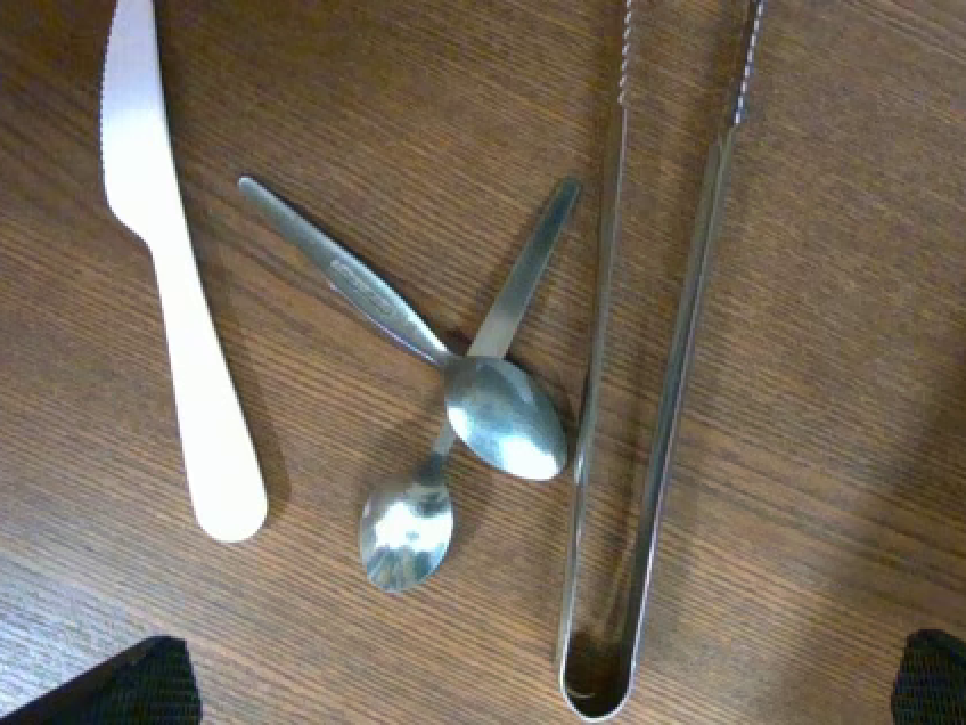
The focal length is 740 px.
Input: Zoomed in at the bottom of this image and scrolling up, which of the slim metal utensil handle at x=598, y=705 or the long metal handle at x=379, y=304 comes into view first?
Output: The slim metal utensil handle
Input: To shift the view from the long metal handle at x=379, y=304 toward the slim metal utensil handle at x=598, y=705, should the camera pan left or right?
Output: Right
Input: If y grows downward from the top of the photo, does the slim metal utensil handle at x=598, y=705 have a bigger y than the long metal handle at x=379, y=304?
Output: Yes
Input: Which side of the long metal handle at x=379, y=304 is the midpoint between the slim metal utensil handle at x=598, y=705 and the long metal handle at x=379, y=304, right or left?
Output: Right
